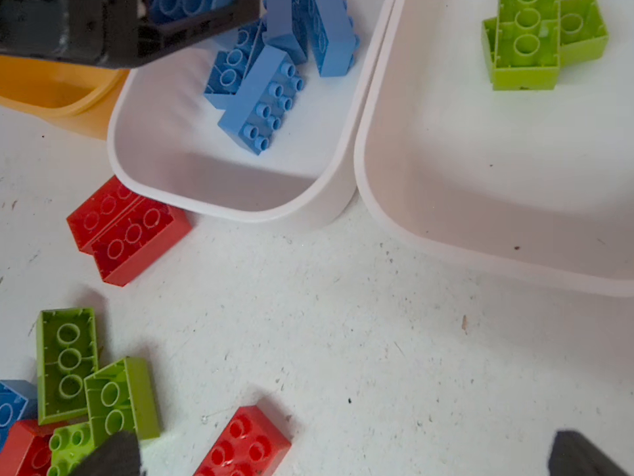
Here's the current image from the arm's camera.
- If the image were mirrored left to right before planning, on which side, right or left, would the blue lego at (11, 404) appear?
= right
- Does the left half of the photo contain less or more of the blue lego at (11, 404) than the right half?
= more
